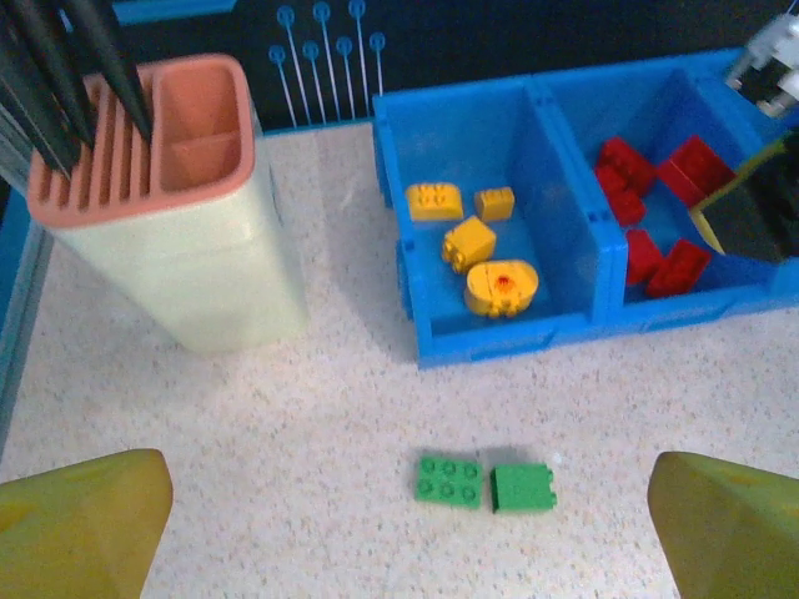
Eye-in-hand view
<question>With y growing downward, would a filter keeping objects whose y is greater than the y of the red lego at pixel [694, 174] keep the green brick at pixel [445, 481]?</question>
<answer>yes</answer>
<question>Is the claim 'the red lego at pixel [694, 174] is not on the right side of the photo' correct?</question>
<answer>no</answer>
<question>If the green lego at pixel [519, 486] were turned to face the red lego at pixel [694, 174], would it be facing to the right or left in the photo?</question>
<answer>right</answer>
